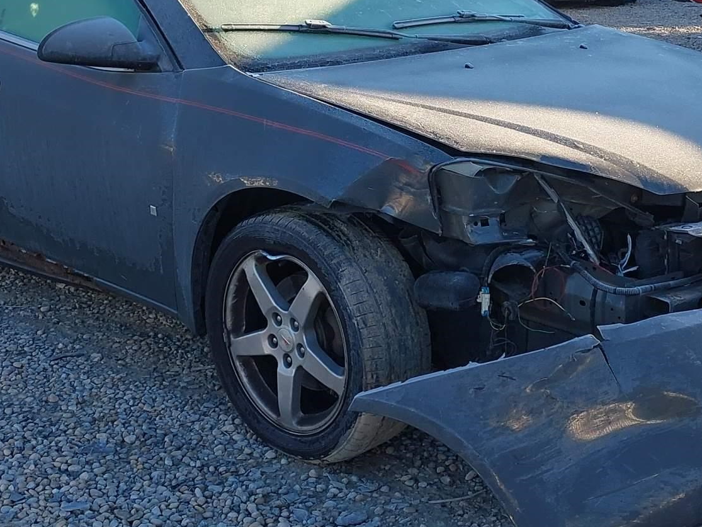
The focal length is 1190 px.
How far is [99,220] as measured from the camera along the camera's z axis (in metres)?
4.01

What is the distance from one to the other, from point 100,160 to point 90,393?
80 centimetres

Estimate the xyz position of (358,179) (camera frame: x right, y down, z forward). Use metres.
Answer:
(0.02, -0.23, 3.17)

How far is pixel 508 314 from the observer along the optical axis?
10.4ft

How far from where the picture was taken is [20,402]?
13.3ft

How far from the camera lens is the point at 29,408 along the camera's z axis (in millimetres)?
4006

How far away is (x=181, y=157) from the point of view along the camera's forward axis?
11.9 ft

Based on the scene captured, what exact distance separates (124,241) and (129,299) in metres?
0.23

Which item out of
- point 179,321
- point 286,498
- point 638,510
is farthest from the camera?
point 179,321

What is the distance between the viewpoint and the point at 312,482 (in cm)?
348

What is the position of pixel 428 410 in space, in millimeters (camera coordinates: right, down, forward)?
(186, 350, 2921)

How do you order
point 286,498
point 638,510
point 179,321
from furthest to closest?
1. point 179,321
2. point 286,498
3. point 638,510

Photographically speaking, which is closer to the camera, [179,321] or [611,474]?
[611,474]

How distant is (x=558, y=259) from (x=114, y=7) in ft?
5.90

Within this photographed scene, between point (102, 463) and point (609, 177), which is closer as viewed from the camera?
point (609, 177)

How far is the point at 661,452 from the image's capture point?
9.30 ft

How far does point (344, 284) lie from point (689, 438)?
3.14ft

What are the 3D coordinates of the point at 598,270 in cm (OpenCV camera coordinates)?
(63, 1, 304)

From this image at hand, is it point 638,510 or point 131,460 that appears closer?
point 638,510

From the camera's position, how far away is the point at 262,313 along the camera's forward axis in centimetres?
359

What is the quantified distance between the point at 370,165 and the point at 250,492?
39.4 inches

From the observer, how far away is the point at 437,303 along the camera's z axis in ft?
10.4

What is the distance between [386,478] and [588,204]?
995 mm
